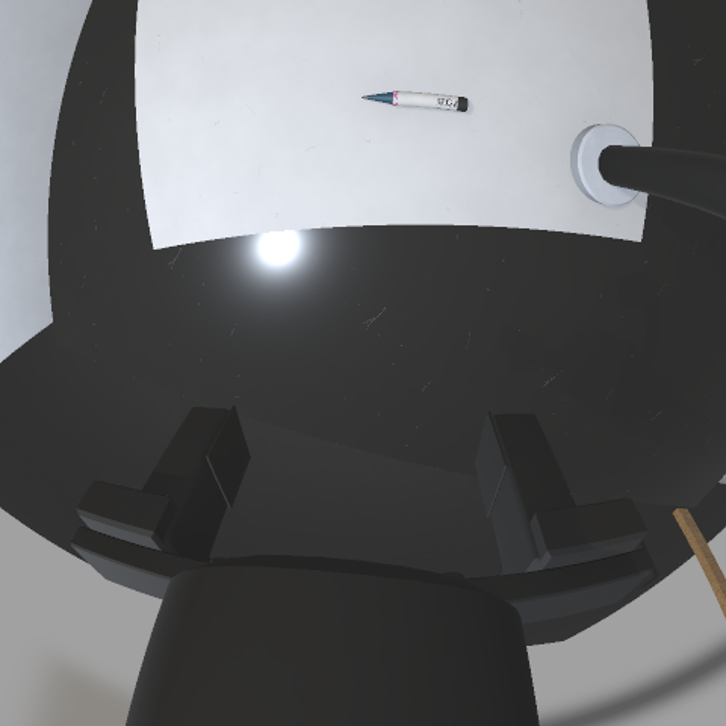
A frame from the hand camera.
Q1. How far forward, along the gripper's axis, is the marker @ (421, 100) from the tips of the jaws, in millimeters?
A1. about 272 mm

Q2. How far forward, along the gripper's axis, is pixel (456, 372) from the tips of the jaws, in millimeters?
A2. about 288 mm

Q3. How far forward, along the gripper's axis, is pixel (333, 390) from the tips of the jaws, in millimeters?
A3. about 286 mm

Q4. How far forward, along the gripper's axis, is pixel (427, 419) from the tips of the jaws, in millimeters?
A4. about 287 mm

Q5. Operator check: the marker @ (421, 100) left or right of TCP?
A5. right

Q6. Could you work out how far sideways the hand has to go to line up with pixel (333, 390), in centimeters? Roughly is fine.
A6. left by 6 cm

